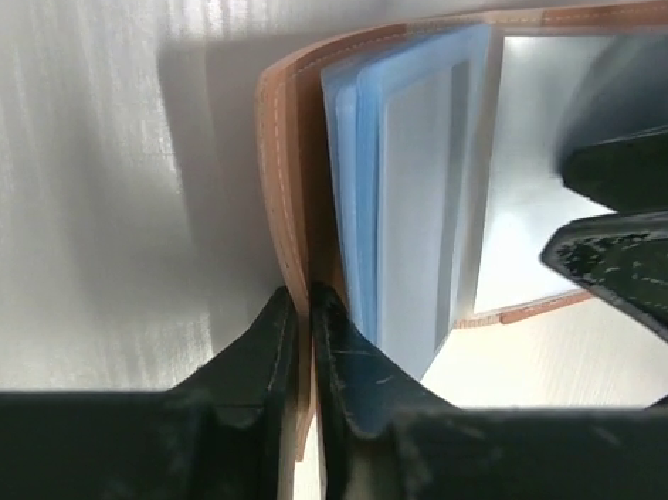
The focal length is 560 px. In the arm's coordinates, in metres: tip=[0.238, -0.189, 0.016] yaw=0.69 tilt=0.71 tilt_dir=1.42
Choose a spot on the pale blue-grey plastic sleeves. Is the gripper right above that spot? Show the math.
Pale blue-grey plastic sleeves: pixel (423, 172)
Where the gripper would land: (295, 291)
Error right in the image: about 0.023 m
Error up in the image: about 0.037 m
Image right, in the arm's axes = (cos(yaw), sin(yaw)) = (cos(0.69), sin(0.69)) = (0.771, 0.637)
Image up, in the arm's axes = (-sin(yaw), cos(yaw)) = (-0.637, 0.771)
Move = error right * image right + error up * image up = 0.023 * (0.771, 0.637) + 0.037 * (-0.637, 0.771) = (-0.006, 0.043) m
Goal = tip + move = (0.238, -0.189) + (-0.006, 0.043) = (0.232, -0.146) m
Length of the move = sqrt((-0.006)^2 + 0.043^2) = 0.043 m
Lined up (within 0.02 m)? 0.043 >= 0.02, so no
